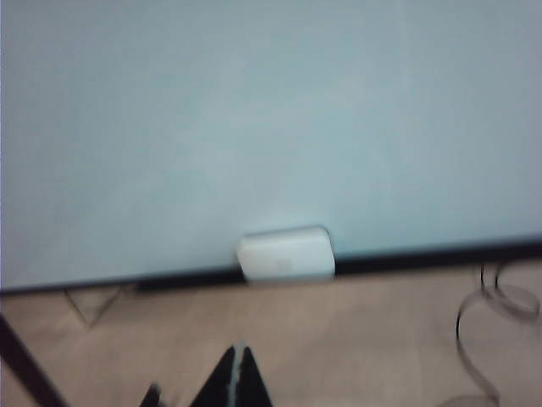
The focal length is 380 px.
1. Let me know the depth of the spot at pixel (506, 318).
1.171 metres
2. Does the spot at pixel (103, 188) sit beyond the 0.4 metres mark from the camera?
Yes
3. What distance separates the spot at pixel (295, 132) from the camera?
0.448 metres
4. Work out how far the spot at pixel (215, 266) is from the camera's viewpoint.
0.578 metres
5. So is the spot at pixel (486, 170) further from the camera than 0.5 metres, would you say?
No
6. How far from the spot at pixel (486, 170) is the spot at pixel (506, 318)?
0.966 metres
